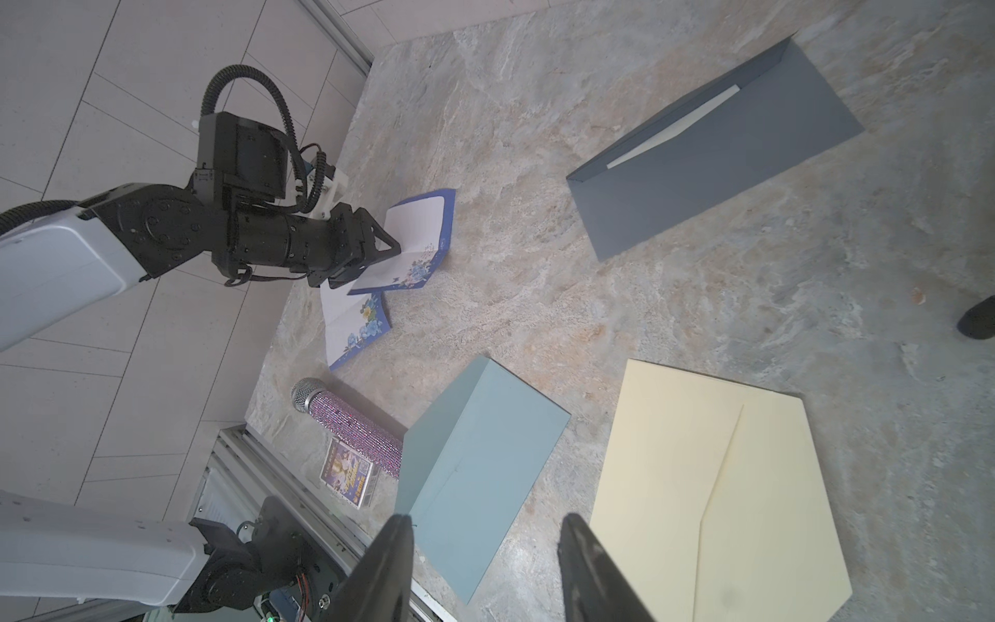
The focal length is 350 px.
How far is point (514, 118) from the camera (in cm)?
47.3
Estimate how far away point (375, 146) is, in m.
0.615
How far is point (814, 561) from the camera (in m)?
0.250
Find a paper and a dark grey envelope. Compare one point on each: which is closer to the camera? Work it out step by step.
Paper: pixel (713, 527), depth ≈ 28.2 cm
Dark grey envelope: pixel (785, 117), depth ≈ 31.6 cm
Depths: 28.2 < 31.6
Closer to the camera: paper
